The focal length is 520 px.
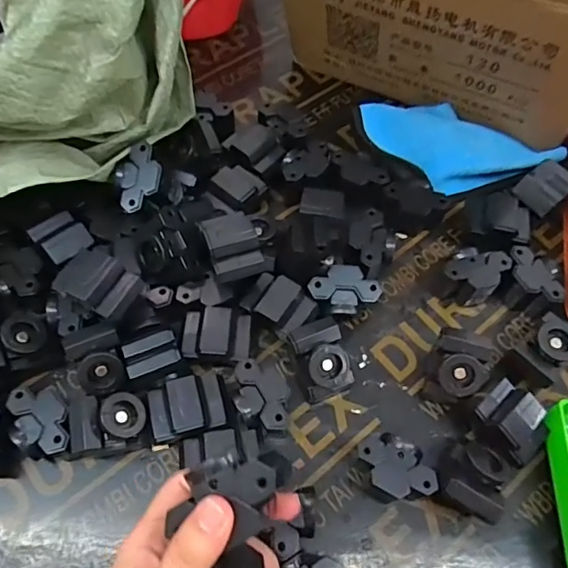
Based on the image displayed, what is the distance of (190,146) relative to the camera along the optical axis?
18.65 inches

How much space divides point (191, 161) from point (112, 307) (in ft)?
0.558

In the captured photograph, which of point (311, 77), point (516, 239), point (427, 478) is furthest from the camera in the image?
point (311, 77)

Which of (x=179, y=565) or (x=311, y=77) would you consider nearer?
(x=179, y=565)

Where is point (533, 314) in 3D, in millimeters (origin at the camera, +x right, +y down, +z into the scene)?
(215, 27, 443)

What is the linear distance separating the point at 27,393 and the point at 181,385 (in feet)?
0.357

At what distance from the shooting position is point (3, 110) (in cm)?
34.6

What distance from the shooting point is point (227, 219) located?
1.371ft

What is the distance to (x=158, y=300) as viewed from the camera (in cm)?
40.6

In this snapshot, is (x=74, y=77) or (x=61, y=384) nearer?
(x=74, y=77)

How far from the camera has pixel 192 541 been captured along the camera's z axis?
0.220 meters

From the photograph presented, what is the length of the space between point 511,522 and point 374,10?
42.6 centimetres

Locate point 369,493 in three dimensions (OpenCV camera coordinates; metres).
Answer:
(0.063, 0.154, 0.377)

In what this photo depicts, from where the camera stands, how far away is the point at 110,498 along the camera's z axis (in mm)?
370

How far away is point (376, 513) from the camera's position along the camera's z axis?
372 mm

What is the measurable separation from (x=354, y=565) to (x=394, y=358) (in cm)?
15.8

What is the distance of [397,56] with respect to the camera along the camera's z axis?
0.489 m

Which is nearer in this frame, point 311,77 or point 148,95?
point 148,95

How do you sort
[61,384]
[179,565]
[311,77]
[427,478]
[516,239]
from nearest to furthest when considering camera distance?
[179,565] < [427,478] < [61,384] < [516,239] < [311,77]

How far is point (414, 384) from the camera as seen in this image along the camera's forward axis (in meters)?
0.418

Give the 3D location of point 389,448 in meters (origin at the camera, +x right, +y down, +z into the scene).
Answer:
(0.074, 0.115, 0.359)

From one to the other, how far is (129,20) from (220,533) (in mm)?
321

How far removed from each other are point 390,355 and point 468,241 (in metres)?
0.135
